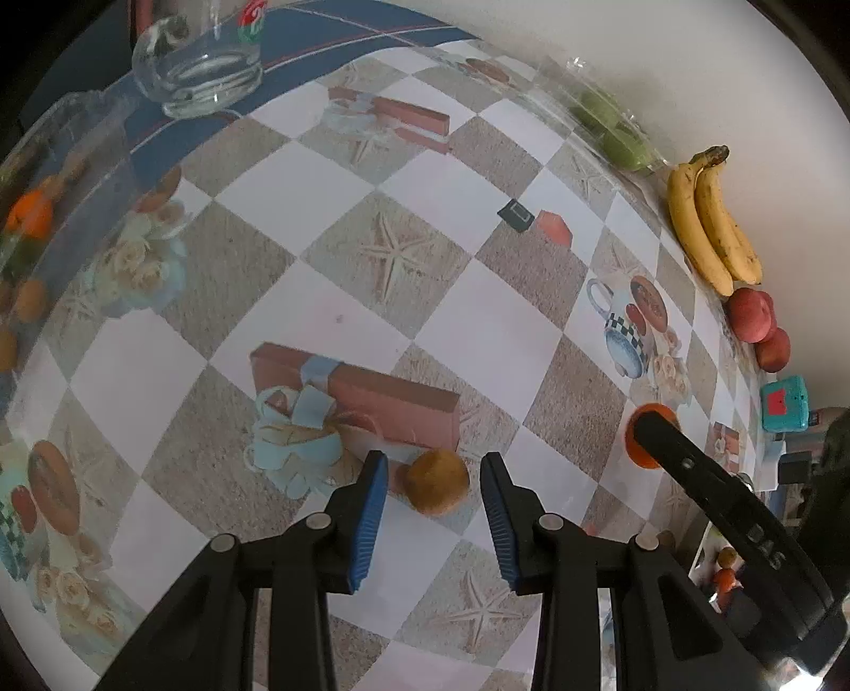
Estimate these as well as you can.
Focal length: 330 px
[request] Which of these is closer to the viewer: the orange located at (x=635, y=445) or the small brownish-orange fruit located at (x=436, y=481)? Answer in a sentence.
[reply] The closer one is the small brownish-orange fruit.
